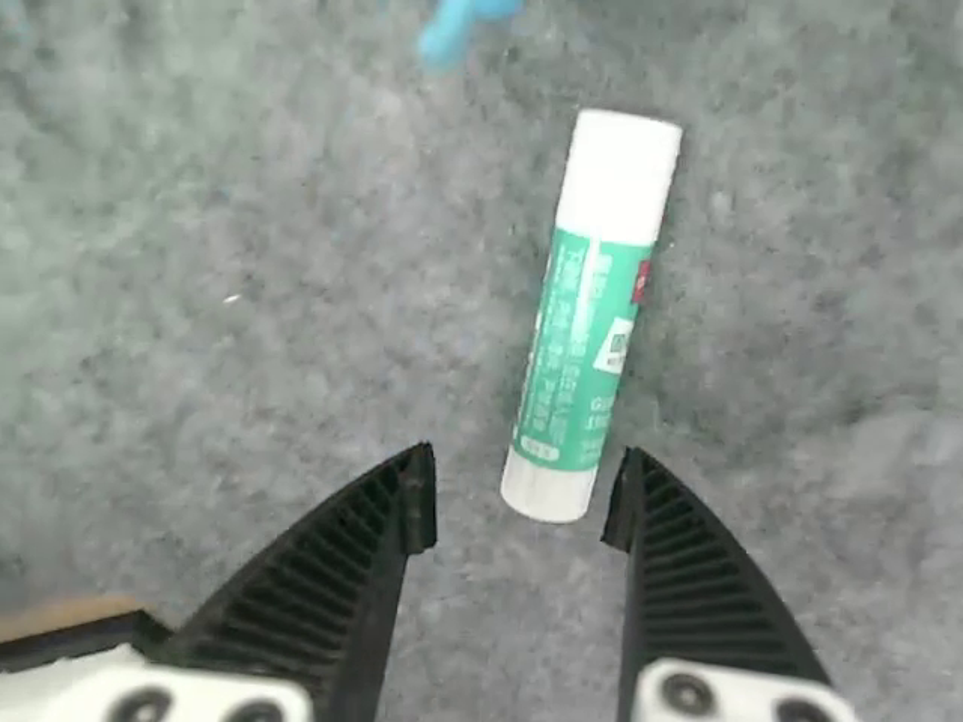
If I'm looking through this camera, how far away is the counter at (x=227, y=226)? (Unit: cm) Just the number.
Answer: 14.1
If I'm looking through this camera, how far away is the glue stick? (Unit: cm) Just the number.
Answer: 13.6
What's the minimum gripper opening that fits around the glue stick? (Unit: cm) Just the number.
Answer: 2.0
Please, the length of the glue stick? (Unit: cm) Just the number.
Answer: 8.8
